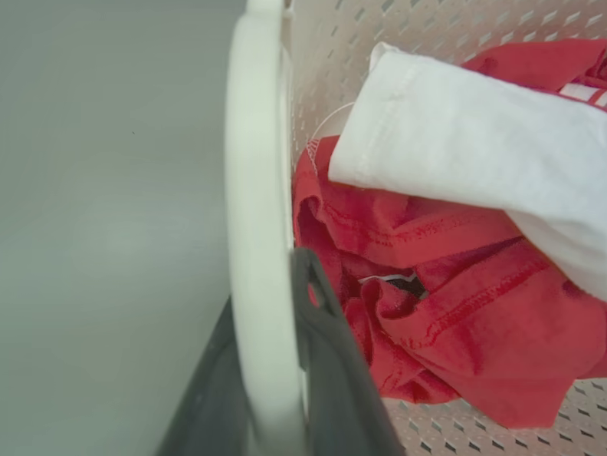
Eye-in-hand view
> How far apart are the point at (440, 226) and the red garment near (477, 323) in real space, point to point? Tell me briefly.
Close to 4.4 cm.
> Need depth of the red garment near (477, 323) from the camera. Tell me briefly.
Looks like 15.3 cm.
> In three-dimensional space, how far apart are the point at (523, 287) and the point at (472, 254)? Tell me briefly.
2.2 cm or so.
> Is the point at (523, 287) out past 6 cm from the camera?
yes
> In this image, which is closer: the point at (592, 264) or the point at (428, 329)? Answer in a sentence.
The point at (592, 264) sits closer.
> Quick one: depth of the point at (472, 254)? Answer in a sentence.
The depth is 15.5 cm.
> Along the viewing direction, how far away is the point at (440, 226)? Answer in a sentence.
The depth is 14.5 cm.
